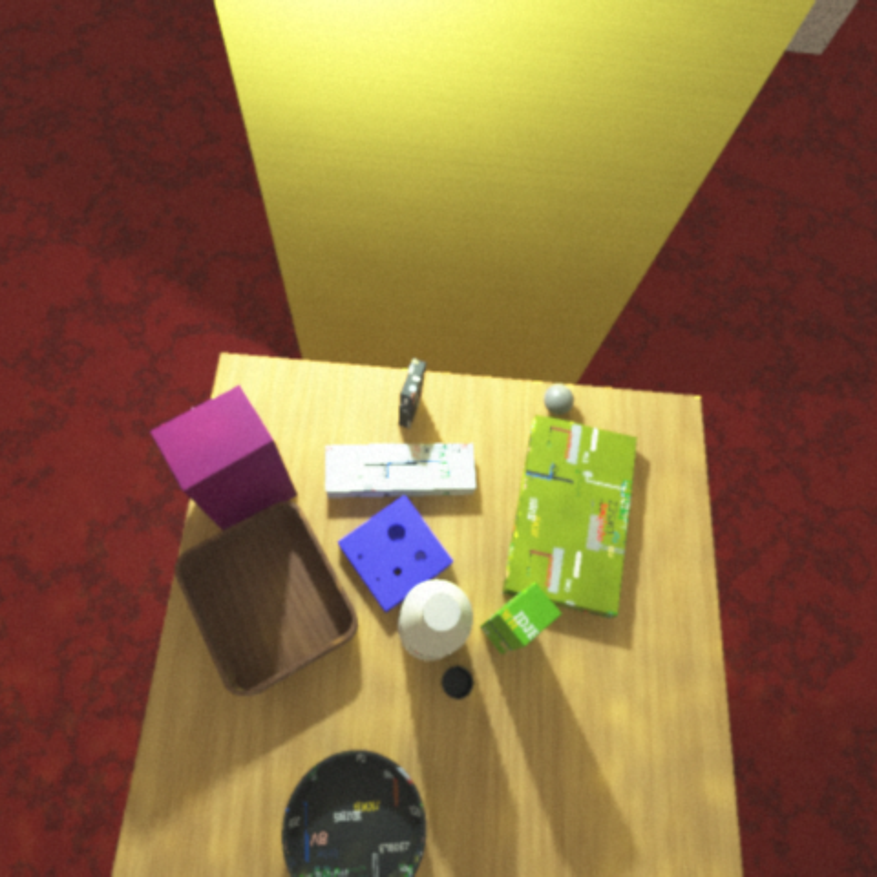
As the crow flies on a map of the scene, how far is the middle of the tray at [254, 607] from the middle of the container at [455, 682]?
202 millimeters
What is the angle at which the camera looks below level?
68°
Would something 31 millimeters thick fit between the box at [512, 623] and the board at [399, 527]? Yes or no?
yes
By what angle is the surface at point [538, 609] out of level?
0°
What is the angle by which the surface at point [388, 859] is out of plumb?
89°
